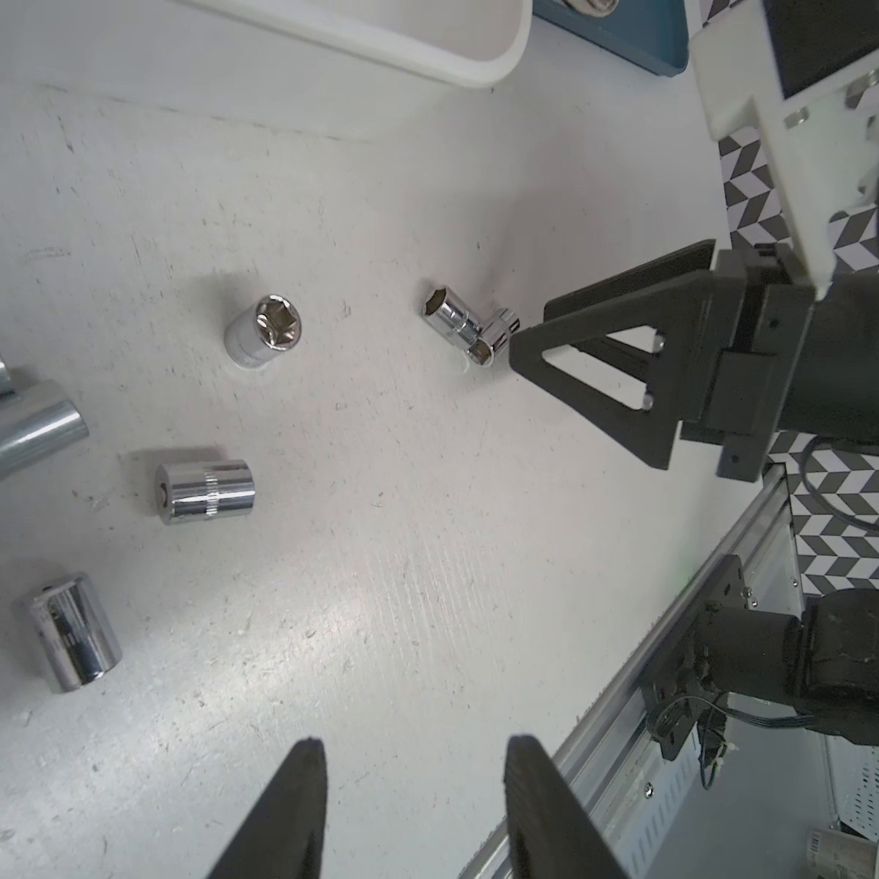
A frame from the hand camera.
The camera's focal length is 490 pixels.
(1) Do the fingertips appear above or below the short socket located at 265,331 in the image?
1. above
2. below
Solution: 2
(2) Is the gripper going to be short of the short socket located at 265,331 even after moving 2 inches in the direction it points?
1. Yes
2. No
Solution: 1
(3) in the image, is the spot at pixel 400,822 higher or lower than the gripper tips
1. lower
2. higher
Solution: 1
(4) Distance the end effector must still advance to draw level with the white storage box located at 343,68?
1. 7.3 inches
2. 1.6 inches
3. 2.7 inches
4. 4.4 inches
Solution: 4
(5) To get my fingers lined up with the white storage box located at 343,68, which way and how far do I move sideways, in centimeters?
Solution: Left: 1.0 centimeters.
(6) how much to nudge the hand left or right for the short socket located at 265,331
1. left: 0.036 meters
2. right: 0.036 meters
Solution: 1
